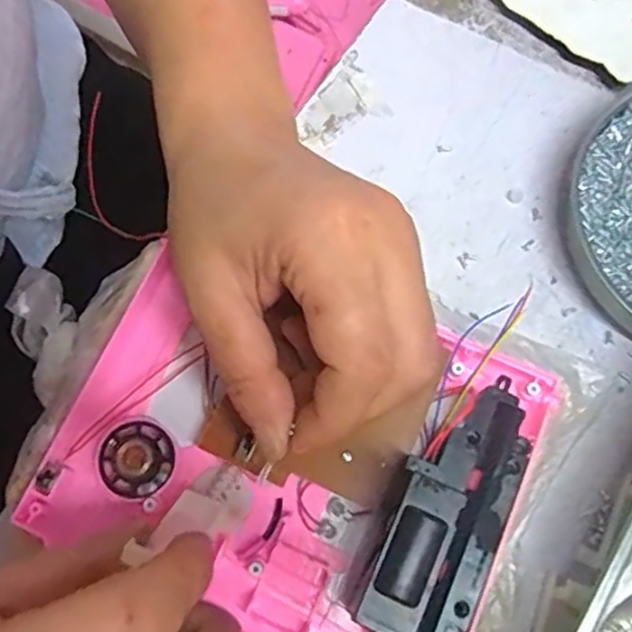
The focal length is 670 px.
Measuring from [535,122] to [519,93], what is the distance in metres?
0.018

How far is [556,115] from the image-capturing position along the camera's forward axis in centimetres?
33.7

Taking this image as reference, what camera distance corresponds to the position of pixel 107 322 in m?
0.267

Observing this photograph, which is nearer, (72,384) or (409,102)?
(72,384)

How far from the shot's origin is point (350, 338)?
190 mm

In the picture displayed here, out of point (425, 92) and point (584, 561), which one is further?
point (425, 92)

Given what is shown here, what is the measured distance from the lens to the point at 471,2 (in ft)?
1.174

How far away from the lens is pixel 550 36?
0.345m

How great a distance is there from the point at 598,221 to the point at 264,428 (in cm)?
19.5

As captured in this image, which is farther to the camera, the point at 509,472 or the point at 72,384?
the point at 72,384

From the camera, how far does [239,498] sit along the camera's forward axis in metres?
0.252

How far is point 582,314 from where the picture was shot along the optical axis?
0.306 meters

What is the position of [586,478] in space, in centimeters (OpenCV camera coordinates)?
(11.2, 6.8, 28.3)

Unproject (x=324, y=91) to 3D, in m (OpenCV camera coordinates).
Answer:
(0.004, -0.114, 0.342)

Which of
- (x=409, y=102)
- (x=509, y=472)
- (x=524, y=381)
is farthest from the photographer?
(x=409, y=102)

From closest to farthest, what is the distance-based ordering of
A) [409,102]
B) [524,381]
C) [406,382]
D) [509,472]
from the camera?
[406,382] → [509,472] → [524,381] → [409,102]

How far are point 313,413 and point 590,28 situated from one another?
0.261 meters

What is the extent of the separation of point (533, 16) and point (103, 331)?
0.870ft

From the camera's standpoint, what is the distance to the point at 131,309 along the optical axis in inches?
10.55

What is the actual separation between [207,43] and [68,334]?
0.426 ft

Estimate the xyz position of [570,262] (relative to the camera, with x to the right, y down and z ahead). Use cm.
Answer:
(11.6, -2.4, 31.1)

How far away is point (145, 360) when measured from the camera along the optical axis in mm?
265

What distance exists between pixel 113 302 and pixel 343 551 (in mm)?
133
